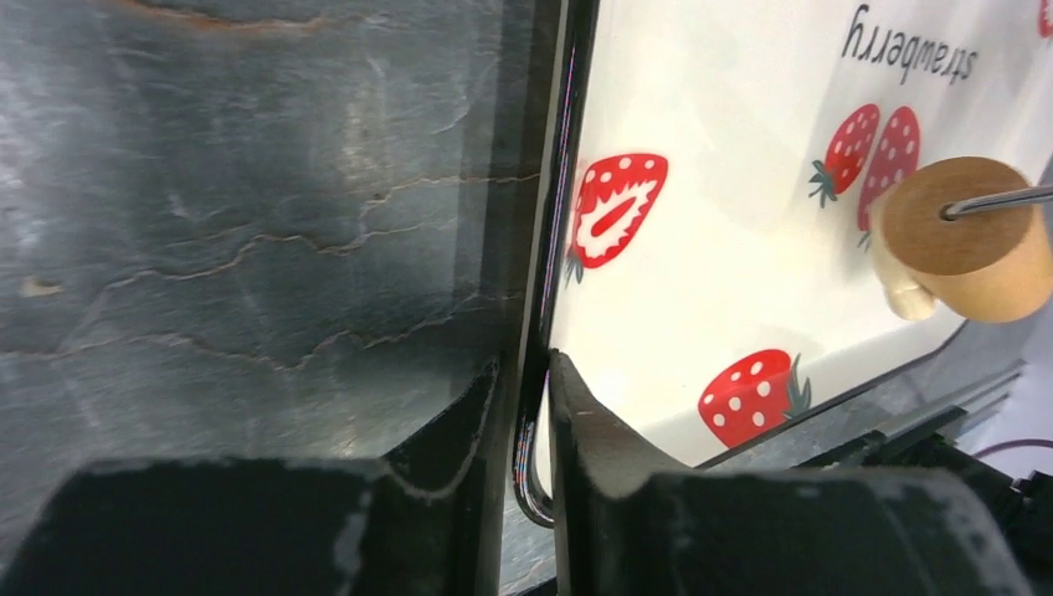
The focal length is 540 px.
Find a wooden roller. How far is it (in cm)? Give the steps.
Location: (962, 260)
Endpoints: (961, 158), (961, 314)
Size in the image = 314 - 158 = 156 px
Real size ~ 5.3 cm
Distance = focal length * real size / size in the image = 540 * 5.3 / 156 = 18.3 cm
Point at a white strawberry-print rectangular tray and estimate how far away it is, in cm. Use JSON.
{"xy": [769, 106], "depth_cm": 16.8}
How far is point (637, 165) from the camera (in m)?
0.147
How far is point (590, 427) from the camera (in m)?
0.097
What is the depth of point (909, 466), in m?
0.437
